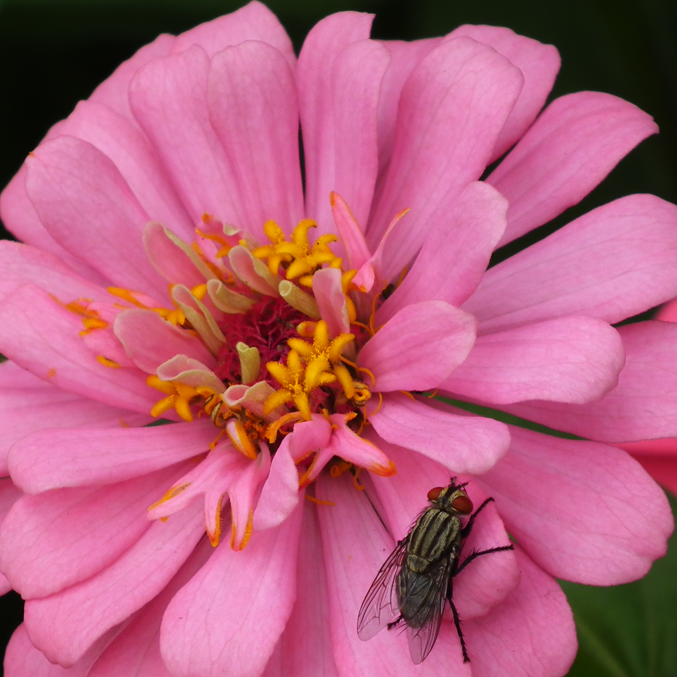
length of the fly at (424, 574) = 0.4 inches
